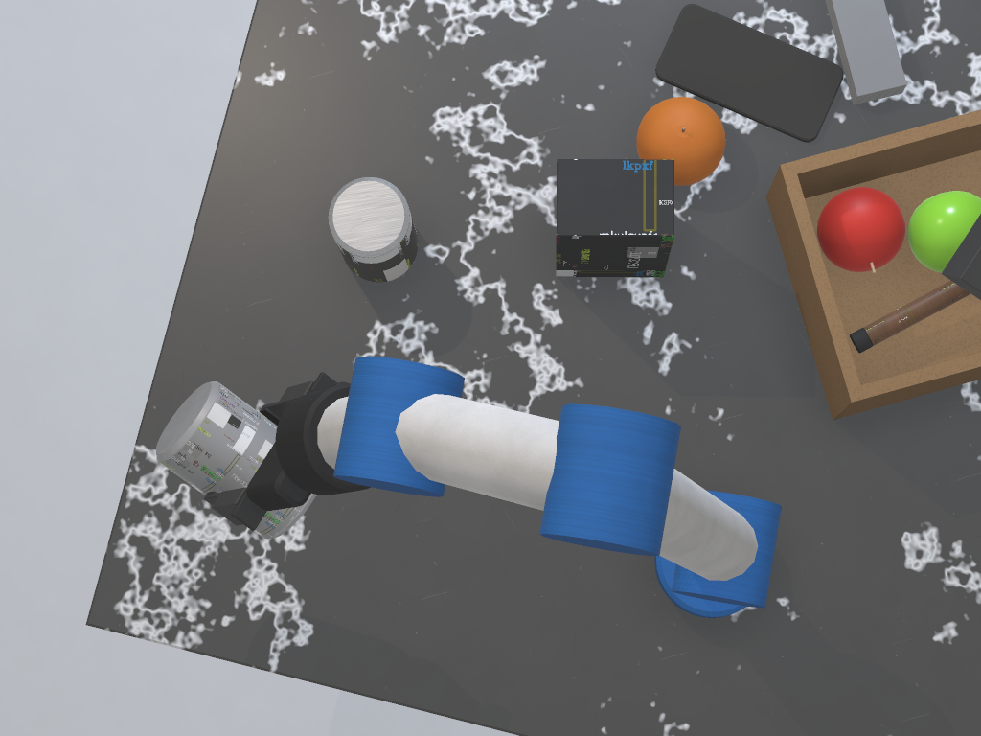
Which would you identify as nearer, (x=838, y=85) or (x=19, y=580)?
(x=838, y=85)

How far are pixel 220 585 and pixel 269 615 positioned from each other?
0.05 meters

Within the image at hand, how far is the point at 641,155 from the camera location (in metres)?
1.90

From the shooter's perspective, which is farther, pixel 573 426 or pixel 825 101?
pixel 825 101

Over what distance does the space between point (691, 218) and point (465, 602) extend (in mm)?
380

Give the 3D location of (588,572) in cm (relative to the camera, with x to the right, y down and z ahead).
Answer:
(8.2, 17.2, 189.2)

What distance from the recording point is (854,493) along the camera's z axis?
6.217 ft

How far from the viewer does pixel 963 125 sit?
71.42 inches

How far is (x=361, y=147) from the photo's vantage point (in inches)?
76.71

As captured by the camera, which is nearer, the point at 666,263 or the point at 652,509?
the point at 652,509

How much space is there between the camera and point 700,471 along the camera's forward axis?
1.90m

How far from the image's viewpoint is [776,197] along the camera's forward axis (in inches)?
73.93

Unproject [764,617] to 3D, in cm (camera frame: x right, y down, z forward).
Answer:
(22.8, 20.8, 188.2)

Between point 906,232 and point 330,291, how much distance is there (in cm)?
49.4

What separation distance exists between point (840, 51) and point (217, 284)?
22.52 inches

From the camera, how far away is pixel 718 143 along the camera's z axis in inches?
74.18

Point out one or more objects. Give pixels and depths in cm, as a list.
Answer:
- can (374,229): 181.3 cm
- phone (749,73): 194.0 cm

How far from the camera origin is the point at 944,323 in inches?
75.19
